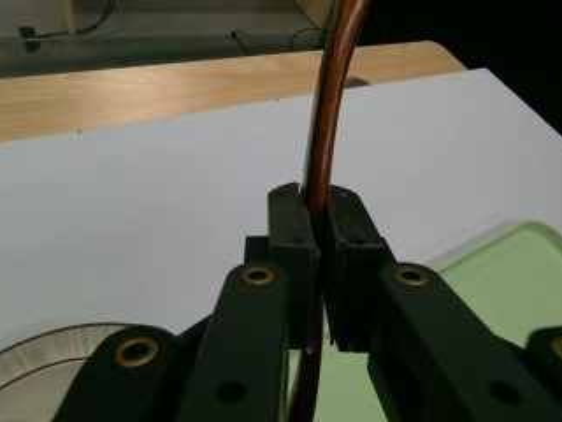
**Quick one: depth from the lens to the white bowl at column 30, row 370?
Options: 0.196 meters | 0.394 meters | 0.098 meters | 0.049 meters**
0.196 meters

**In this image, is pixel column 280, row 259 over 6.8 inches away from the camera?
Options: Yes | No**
No

